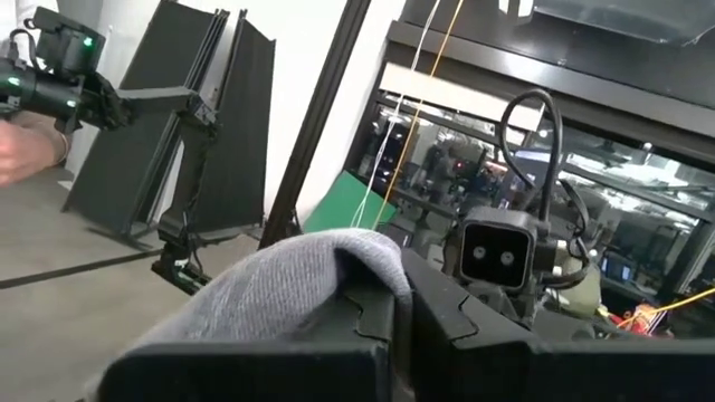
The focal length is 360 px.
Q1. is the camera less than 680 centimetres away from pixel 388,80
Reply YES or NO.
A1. YES

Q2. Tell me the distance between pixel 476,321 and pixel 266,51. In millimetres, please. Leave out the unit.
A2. 3689

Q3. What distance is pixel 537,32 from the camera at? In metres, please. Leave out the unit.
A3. 3.406

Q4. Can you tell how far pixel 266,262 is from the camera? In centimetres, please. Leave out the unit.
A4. 8.0

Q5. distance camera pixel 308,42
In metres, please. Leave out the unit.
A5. 3.489

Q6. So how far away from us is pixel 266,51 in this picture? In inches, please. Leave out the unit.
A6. 131.6

